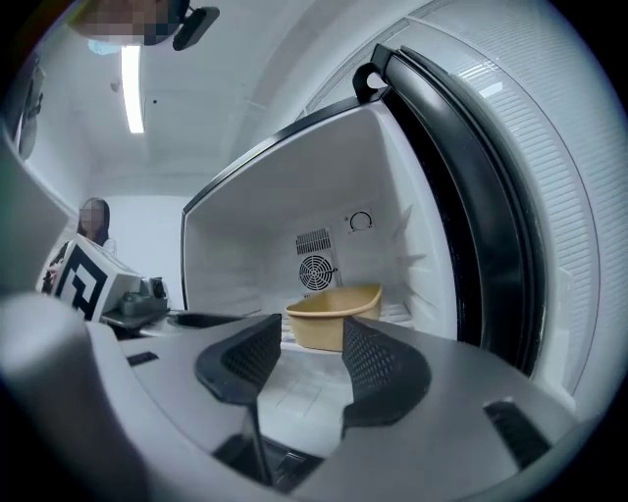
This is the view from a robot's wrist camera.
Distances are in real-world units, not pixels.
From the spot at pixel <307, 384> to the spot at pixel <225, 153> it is 339.6 cm.
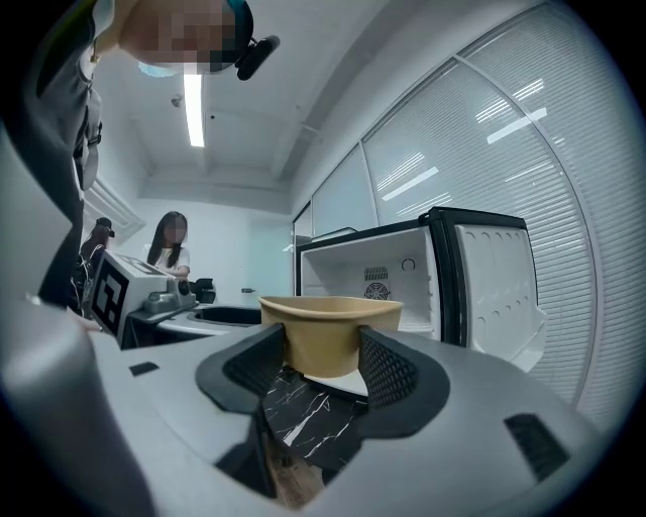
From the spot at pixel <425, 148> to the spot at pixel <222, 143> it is 296.7 cm.
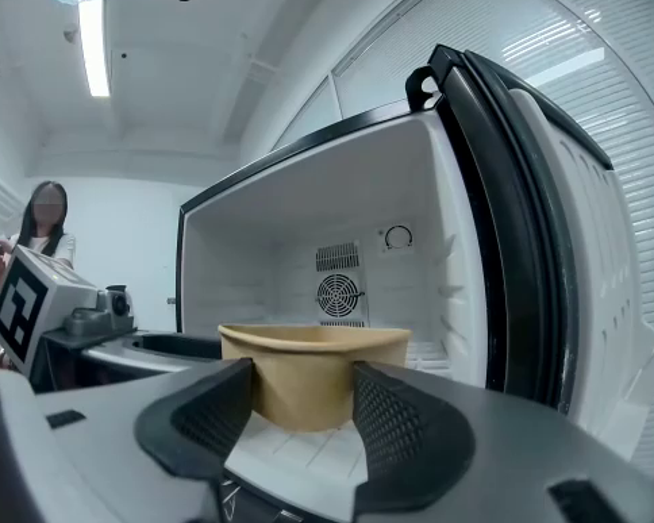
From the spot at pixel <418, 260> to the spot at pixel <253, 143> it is 250.4 cm.
